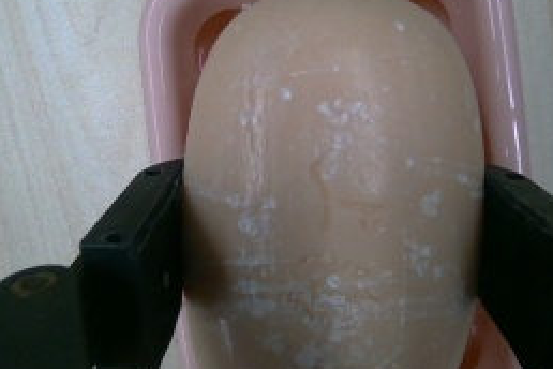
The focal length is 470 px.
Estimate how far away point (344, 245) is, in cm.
6.8
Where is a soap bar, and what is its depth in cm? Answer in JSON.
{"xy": [333, 174], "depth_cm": 6.9}
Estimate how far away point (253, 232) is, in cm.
7.1
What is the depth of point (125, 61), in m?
0.14
